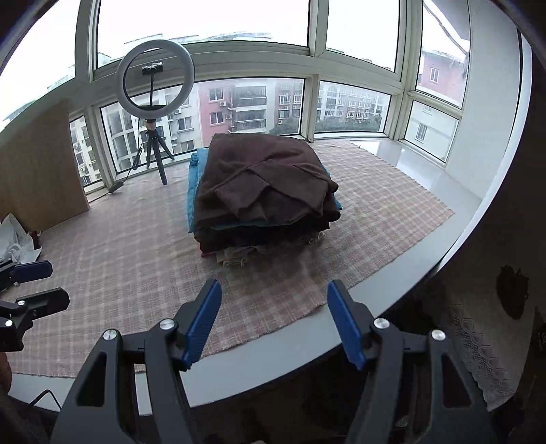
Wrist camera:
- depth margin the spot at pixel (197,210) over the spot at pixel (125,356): 0.270 meters
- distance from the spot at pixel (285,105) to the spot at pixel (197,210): 0.733 meters
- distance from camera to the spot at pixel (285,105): 0.819 meters
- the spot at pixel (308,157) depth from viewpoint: 0.415 meters
